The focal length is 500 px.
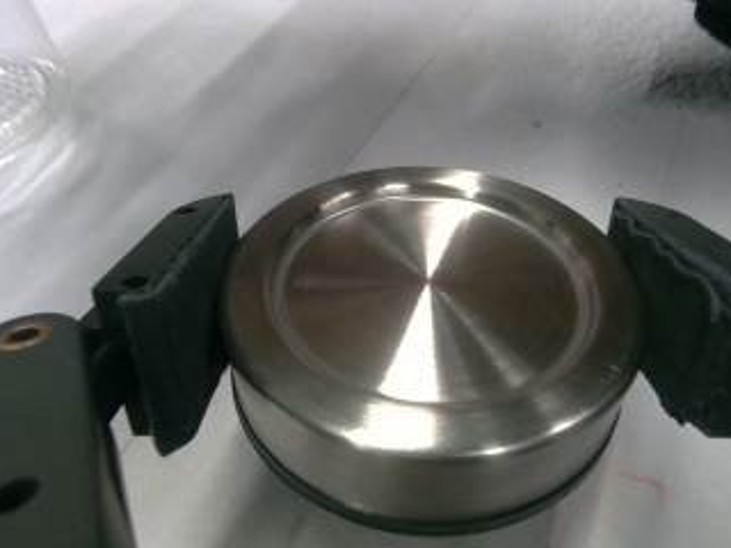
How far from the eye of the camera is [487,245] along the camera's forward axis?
0.096 metres

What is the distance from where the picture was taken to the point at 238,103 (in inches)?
6.85

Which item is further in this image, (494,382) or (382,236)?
(382,236)

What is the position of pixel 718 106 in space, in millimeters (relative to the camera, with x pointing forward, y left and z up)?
(169, -126, 60)

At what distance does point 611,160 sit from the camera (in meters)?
0.156

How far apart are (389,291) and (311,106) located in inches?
4.16

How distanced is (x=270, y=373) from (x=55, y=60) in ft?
0.584

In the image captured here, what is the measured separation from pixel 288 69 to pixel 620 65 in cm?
12.4

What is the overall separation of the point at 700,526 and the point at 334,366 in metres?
0.087

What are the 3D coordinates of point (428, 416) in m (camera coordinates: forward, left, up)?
(0.071, -0.009, -0.021)

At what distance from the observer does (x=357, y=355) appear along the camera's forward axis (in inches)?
3.18

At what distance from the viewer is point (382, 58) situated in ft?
0.608

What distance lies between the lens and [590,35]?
0.629ft

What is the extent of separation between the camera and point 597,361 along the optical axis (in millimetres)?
77

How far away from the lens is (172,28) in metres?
0.198

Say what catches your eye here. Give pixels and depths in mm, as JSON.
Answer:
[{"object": "steel lid", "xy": [426, 343], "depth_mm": 82}]

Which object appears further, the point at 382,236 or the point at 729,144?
the point at 729,144

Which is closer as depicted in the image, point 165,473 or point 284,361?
point 284,361
